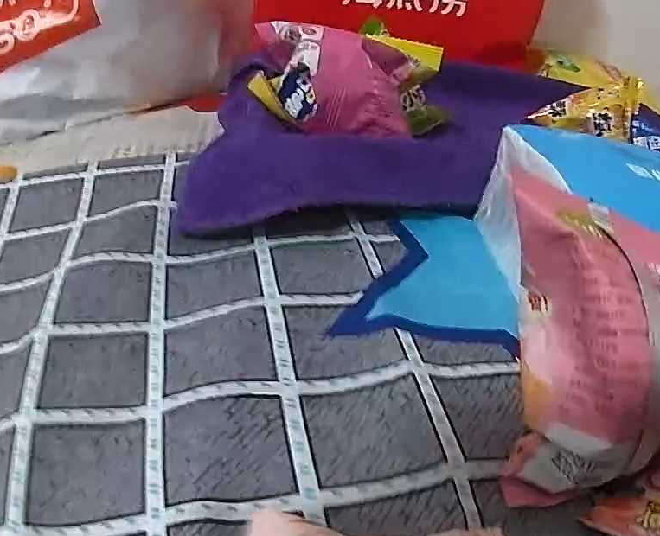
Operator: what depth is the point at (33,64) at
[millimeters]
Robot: About 319 mm from the camera.
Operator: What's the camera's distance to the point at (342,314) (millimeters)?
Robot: Estimated at 186 mm.
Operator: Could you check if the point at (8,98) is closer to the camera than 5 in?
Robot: no
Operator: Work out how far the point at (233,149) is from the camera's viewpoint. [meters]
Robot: Roughly 0.226 m.
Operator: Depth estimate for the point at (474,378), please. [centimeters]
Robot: Depth: 16.6 cm.
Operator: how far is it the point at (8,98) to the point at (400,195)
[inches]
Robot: It comes to 11.9 in.
